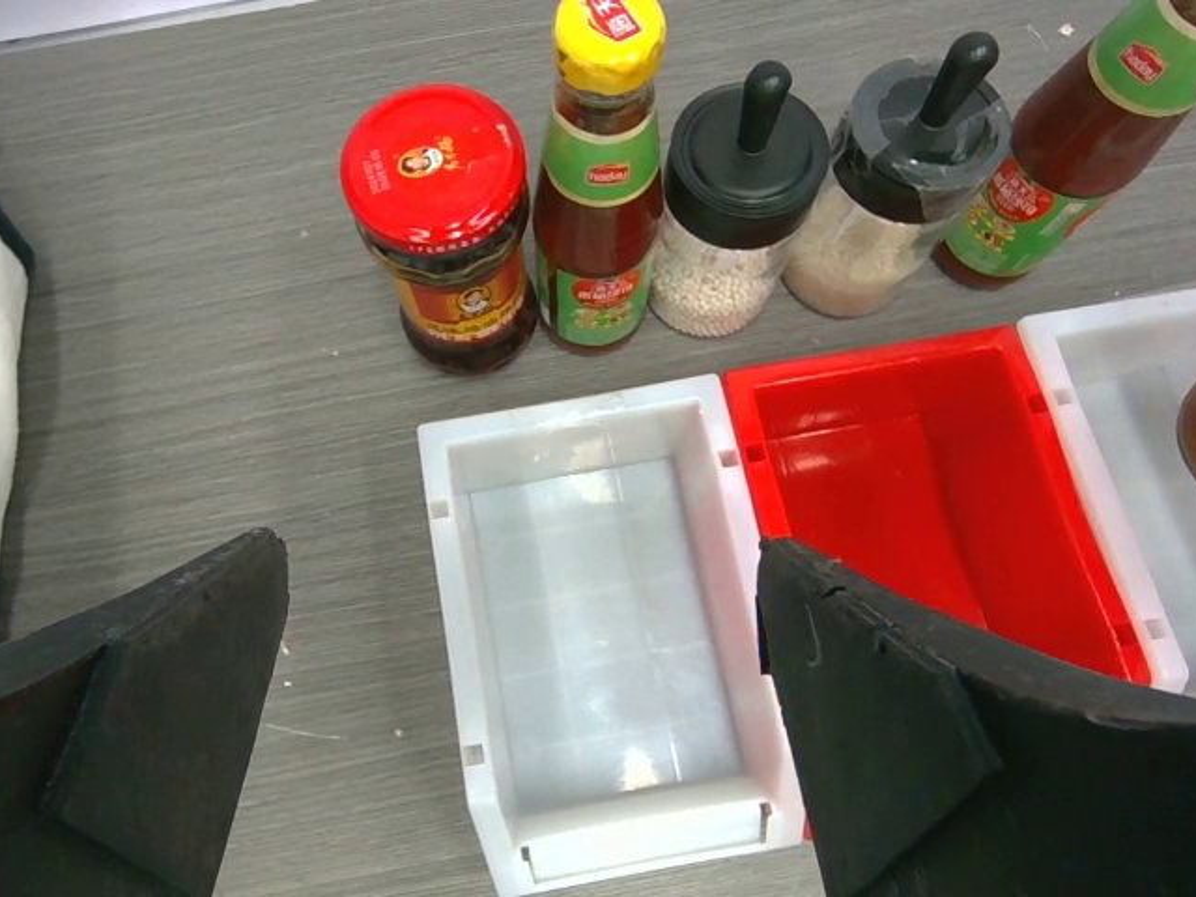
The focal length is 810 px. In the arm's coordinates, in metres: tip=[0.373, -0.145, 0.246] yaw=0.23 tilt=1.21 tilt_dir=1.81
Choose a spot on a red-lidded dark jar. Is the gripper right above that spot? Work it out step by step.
Red-lidded dark jar: pixel (432, 154)
Where the gripper would land: (542, 661)
Offset right in the image ≈ -0.034 m
Offset up in the image ≈ 0.160 m
Image right, in the arm's axes = (cos(yaw), sin(yaw)) = (cos(0.23), sin(0.23)) = (0.974, 0.228)
Image up, in the arm's axes = (-sin(yaw), cos(yaw)) = (-0.228, 0.974)
Move = offset right × image right + offset up × image up = -0.034 × (0.974, 0.228) + 0.160 × (-0.228, 0.974) = (-0.070, 0.148) m
New position = tip + move = (0.373, -0.145) + (-0.070, 0.148) = (0.303, 0.003) m
Distance to move = √((-0.070)² + 0.148²) = 0.164 m
Lined up (within 0.02 m)? 0.164 ≥ 0.02, so no
